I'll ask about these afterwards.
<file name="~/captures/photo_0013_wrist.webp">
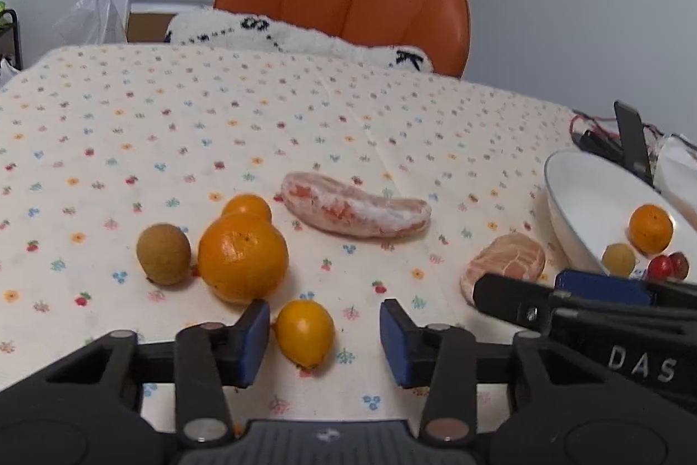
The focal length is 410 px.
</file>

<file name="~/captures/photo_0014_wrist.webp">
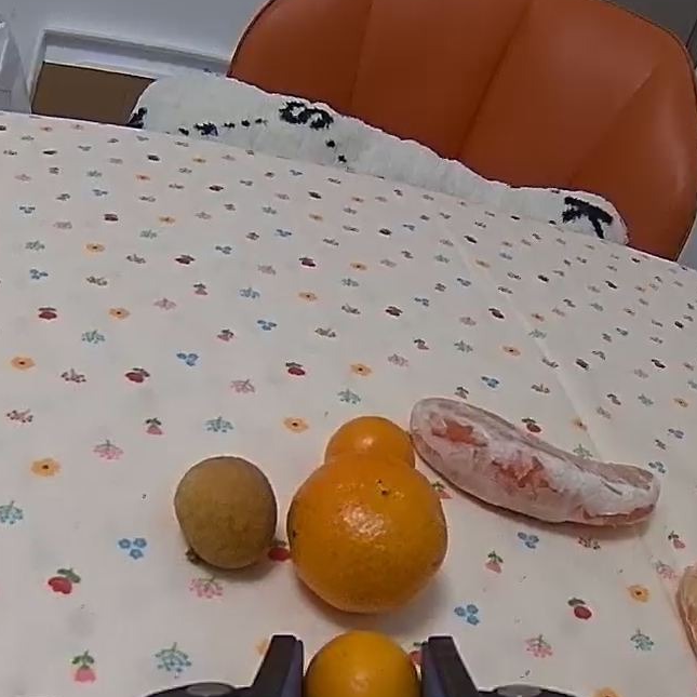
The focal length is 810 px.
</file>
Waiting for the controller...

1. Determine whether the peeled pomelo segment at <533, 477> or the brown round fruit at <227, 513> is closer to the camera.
brown round fruit
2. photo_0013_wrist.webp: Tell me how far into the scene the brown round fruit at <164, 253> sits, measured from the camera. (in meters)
0.168
